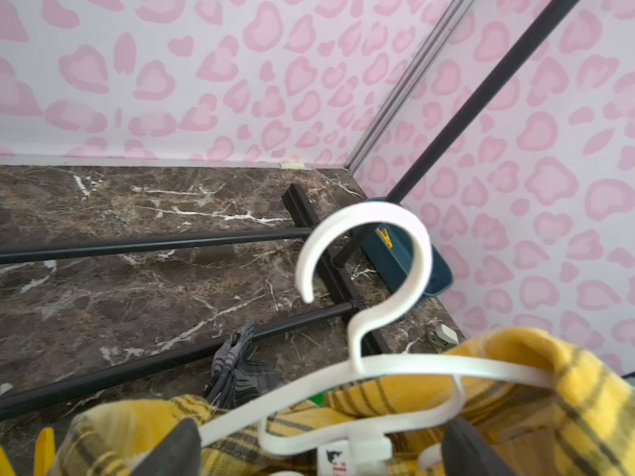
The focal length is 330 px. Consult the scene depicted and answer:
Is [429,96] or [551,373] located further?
[429,96]

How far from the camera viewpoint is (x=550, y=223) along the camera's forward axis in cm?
64.7

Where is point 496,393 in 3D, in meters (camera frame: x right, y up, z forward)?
(0.074, -0.060, 0.133)

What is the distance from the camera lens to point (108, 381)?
0.336m

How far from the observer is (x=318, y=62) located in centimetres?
65.0

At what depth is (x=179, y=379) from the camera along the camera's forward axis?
15.59 inches

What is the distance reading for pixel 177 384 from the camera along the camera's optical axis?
0.391 m

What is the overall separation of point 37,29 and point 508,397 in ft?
1.869

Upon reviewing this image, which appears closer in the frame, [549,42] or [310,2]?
[310,2]

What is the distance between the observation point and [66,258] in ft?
1.319

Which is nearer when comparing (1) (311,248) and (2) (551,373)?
(1) (311,248)

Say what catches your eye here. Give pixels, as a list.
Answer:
- white hanger (422, 258)

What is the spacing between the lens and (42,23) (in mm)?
398

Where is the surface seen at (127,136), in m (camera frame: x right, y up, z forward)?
(-0.316, 0.157, 0.557)

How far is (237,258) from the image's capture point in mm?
548

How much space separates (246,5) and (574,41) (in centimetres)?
56.8

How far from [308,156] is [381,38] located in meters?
0.296

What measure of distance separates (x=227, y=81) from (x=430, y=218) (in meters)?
0.554
